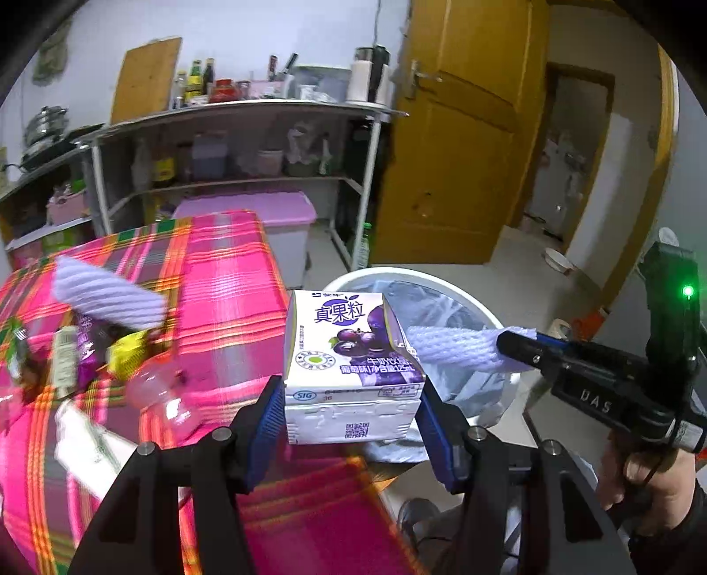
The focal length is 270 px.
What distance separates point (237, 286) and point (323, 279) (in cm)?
92.8

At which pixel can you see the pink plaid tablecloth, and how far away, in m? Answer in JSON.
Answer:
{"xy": [229, 283], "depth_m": 0.259}

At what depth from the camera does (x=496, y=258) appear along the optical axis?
5.429 ft

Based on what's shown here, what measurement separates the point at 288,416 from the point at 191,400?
0.11 m

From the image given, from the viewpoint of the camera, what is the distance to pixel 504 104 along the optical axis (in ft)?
2.82

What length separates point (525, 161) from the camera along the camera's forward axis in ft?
3.65

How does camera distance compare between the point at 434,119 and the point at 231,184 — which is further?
the point at 231,184

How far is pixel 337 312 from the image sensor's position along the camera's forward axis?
4.86 inches

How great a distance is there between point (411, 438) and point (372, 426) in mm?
122

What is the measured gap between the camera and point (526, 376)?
887 millimetres

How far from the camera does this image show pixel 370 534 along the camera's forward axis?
4.33 inches

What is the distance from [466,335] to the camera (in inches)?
8.14

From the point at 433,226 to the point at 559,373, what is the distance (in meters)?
1.26

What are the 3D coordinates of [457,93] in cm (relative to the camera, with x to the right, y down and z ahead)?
(45.2, -91.6, 81.2)

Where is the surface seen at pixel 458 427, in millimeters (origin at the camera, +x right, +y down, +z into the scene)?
(36, 39, 79)

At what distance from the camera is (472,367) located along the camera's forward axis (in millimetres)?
205

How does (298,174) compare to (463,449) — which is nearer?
(463,449)
